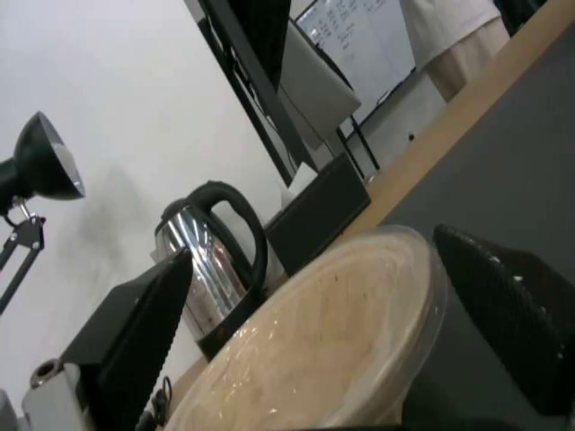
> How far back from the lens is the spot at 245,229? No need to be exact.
688 millimetres.
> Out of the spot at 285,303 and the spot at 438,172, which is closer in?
The spot at 285,303.
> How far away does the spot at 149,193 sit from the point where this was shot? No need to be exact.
673 millimetres.
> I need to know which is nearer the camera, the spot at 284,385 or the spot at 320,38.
The spot at 284,385.
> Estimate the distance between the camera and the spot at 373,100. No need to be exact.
2591 millimetres.
